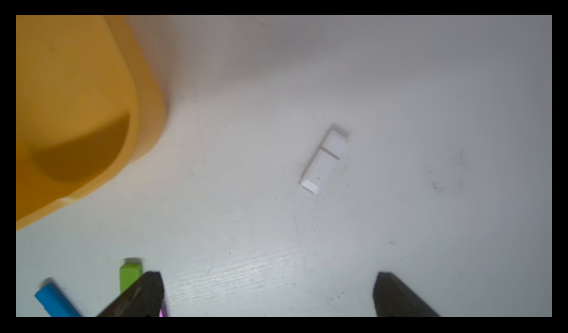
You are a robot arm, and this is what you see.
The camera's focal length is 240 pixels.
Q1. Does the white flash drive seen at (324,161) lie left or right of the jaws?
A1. Right

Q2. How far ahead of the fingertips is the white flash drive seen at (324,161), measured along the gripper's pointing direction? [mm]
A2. About 123 mm

